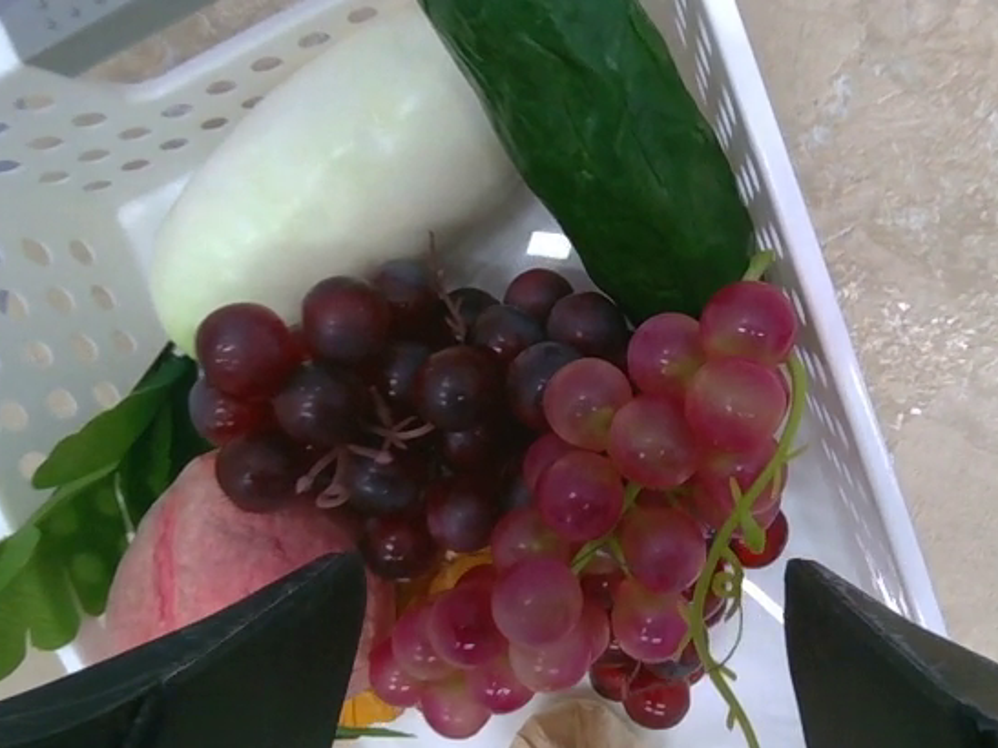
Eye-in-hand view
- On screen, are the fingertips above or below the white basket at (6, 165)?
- below
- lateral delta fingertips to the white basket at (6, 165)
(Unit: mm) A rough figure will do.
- left 150mm
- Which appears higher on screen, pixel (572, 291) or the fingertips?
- pixel (572, 291)
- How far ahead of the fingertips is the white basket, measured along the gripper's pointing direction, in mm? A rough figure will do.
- 108mm
